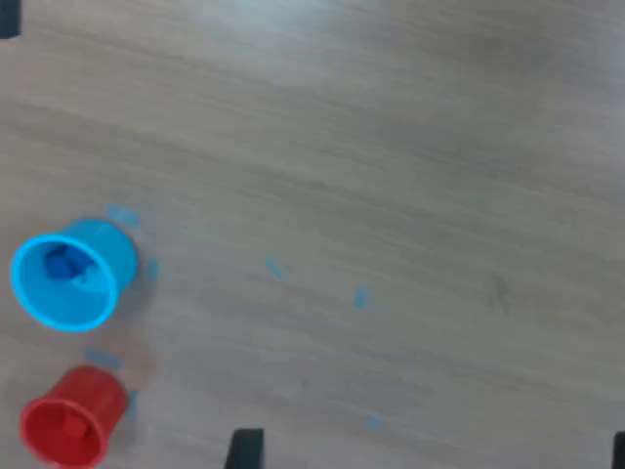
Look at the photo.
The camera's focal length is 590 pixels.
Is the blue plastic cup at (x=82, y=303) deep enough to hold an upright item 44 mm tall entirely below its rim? yes
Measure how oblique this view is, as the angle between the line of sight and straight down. 22 degrees
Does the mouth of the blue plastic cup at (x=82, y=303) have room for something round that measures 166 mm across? no
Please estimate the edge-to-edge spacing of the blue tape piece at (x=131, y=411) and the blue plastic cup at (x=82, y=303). 122 mm
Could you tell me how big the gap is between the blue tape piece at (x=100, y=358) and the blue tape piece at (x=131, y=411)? 30 mm
